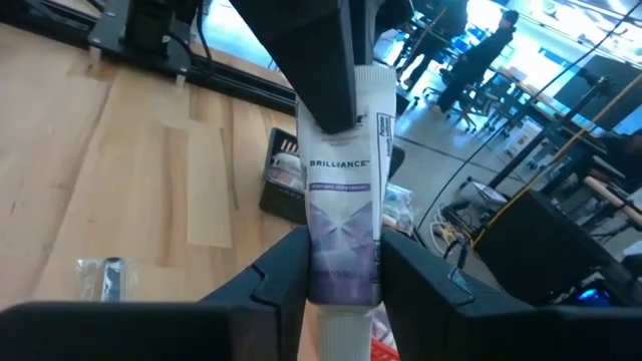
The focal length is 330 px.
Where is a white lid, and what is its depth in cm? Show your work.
Location: (344, 322)
Edge pixels: (318, 333), (370, 333)
Size in the image = 370 - 318 = 52 px
Real size ~ 1.6 cm
Distance = focal length * real size / size in the image = 330 * 1.6 / 52 = 10.2 cm
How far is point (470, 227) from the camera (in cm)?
237.9
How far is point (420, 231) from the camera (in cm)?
220.1
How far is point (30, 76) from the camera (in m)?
0.346
